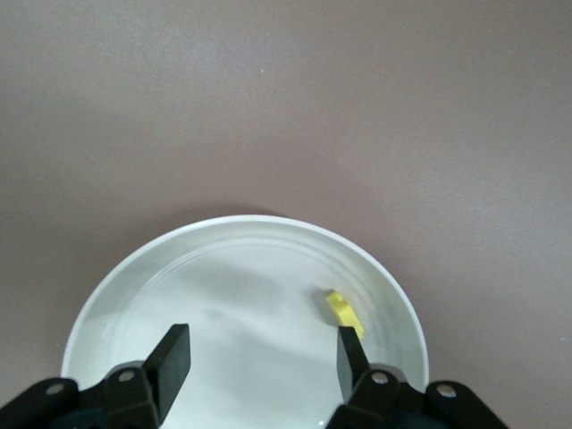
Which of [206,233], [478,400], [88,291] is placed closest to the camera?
[478,400]

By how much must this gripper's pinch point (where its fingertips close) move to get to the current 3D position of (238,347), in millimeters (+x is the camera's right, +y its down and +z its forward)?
(-19, 18, 40)

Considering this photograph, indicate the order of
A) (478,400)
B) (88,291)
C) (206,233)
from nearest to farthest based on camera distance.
(478,400)
(206,233)
(88,291)

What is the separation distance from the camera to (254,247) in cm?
19.1

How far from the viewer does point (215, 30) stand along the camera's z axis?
0.606ft

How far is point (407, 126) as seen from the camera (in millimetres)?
199

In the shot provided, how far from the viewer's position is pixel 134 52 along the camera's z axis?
0.602 feet

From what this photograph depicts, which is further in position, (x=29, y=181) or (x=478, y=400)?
(x=29, y=181)

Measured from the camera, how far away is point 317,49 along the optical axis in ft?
0.623

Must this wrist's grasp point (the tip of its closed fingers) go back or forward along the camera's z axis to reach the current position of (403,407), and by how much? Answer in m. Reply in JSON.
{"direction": "back", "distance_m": 0.060}

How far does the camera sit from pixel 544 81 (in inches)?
7.93

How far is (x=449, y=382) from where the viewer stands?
0.106 metres

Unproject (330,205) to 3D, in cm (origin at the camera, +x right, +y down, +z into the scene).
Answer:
(2.4, -0.6, 20.2)

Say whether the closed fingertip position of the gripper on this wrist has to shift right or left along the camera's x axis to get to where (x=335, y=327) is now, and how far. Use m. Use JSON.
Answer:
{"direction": "right", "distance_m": 0.039}

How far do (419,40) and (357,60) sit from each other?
0.037m

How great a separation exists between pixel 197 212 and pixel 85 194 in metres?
0.063

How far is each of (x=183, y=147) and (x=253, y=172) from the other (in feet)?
0.134

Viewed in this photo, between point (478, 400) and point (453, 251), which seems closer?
point (478, 400)

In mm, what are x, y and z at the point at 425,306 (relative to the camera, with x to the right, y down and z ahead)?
(86, 56, 216)

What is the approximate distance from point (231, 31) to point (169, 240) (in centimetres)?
11.6

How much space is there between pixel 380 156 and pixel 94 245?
172mm

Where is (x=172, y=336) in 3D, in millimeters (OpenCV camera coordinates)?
(-48, 50, 141)

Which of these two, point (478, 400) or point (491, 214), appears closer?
point (478, 400)

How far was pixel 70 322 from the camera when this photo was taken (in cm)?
20.1

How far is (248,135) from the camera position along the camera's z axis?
193 mm

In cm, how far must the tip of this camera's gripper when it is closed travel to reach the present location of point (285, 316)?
4.1

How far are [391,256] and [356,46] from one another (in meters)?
0.123
